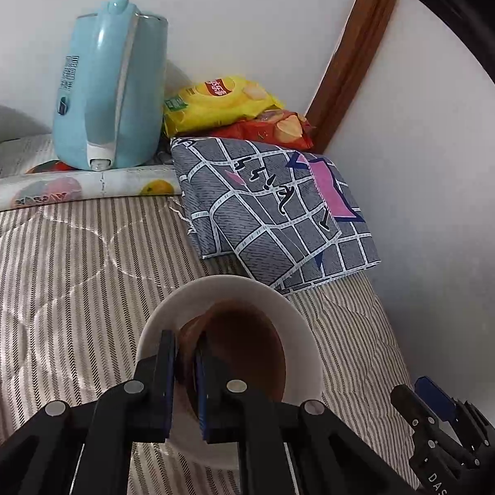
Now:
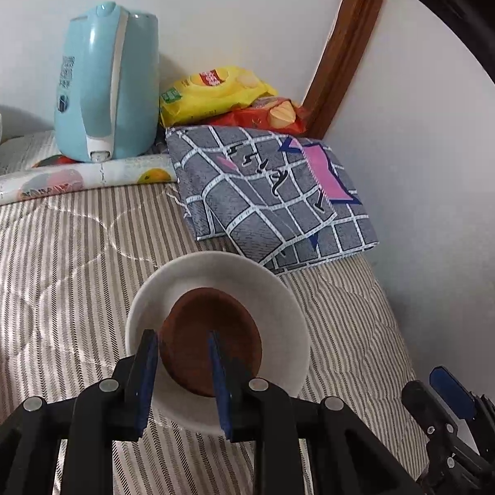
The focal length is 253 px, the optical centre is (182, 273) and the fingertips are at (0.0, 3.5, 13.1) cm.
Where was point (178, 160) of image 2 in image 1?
[184, 173]
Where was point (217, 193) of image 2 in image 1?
[226, 210]
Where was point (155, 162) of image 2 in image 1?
[158, 174]
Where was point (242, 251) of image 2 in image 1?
[252, 272]
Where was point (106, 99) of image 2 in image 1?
[112, 103]
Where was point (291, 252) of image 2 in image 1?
[297, 271]
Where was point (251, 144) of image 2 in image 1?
[259, 159]
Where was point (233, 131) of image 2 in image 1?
[240, 144]
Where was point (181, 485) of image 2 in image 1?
out of view
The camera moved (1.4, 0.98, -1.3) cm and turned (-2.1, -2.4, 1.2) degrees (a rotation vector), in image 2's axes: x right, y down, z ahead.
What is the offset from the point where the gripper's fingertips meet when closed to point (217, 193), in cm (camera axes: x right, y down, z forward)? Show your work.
Match in image 1: (226, 210)
Lens distortion: small
With the camera's turn undone = (226, 210) rotated by (2.1, 2.4, -1.2) degrees = (236, 198)
Parallax in x = 236 − 217 = 19 px
Pixels from centre = 236 − 182 = 54 px
Depth = (focal length × move right − pixels from centre × move ahead) / parallax = (253 × 1.4 − 54 × (-1.3)) / 19 = (354.2 − (-70.2)) / 19 = 424.4 / 19 = 22.3 cm
Right of the camera ≈ 3.2 cm
Down from the camera ≈ -7.4 cm
From the fingertips = (right, down, depth) − fingertips = (3.2, -7.4, 22.3) − (0.0, 3.5, 13.1) = (3.2, -10.9, 9.2) cm
Between the fingers? no
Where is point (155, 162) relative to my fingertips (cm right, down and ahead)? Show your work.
Match in image 1: (158, 174)
Lens distortion: too large to triangulate
Depth by eye ≈ 27.0 cm
Right of the camera ≈ -3.2 cm
Down from the camera ≈ -12.7 cm
From the fingertips = (right, down, depth) − fingertips = (-3.2, -12.7, 27.0) − (0.0, 3.5, 13.1) = (-3.2, -16.2, 13.9) cm
Between the fingers? no
